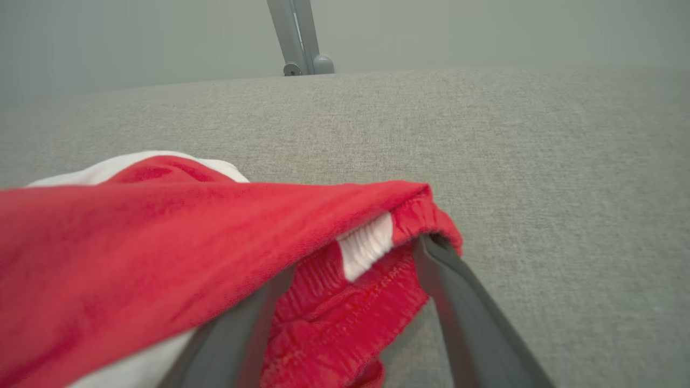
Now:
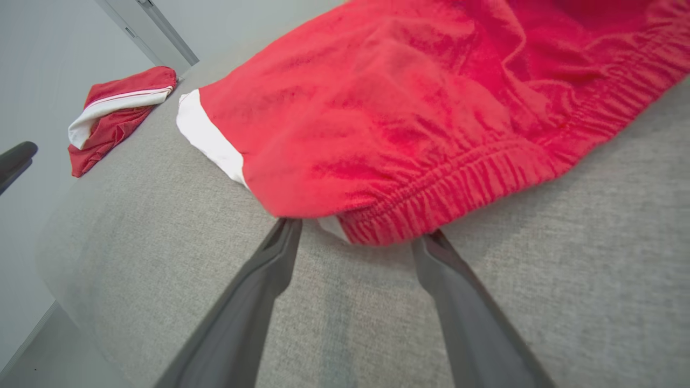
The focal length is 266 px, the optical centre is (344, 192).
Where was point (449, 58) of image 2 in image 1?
out of view
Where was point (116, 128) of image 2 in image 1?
out of view
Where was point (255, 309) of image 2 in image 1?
on the gripper
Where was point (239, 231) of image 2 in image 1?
out of view
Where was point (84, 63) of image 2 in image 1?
out of view
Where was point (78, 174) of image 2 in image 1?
out of view
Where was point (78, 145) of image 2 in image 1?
out of view
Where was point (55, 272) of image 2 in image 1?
out of view
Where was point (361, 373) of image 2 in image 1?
out of view
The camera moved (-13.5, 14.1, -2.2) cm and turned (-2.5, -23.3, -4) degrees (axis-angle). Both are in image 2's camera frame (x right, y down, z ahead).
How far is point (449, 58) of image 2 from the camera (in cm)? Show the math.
Same point in image 1: out of view, so can't triangulate
Depth ≈ 12.7 cm
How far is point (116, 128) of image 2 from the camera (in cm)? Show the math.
Same point in image 1: out of view, so can't triangulate
Depth ≈ 37.9 cm
